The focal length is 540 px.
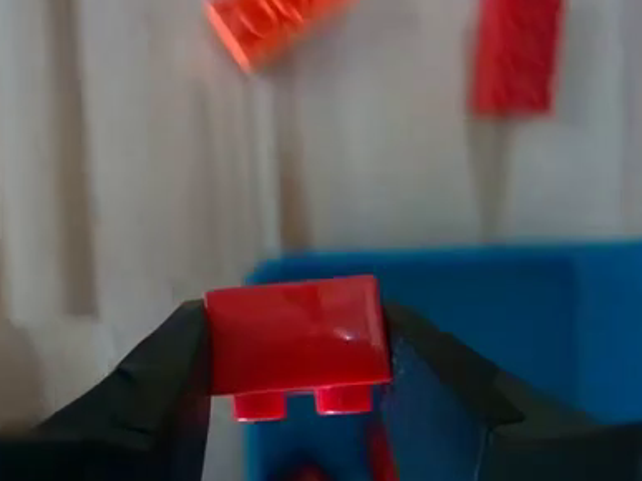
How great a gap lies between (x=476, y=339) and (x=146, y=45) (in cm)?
21.8

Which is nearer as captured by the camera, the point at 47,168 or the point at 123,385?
the point at 123,385

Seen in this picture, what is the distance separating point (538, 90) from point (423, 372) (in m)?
0.215

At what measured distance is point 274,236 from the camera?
0.262 m

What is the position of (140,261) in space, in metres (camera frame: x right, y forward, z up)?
(-0.087, 0.250, -0.010)

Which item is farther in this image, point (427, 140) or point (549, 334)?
point (549, 334)

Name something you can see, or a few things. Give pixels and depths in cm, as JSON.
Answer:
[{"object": "red block", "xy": [299, 340], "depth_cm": 9.4}, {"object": "blue tray", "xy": [589, 332], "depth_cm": 29.2}]

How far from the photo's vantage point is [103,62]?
239 mm

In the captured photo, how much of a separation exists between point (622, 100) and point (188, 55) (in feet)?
0.713

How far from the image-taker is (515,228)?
286mm

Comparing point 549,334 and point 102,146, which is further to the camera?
point 549,334

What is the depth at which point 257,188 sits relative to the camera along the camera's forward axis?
0.847 ft

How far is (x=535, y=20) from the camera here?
10.10 inches

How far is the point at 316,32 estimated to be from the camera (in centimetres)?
25.7

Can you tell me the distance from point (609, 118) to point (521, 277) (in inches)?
3.58

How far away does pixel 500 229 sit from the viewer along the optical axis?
11.19 inches

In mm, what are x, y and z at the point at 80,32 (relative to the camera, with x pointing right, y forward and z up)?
(-112, 236, 97)

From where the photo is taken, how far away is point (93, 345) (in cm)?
24.9
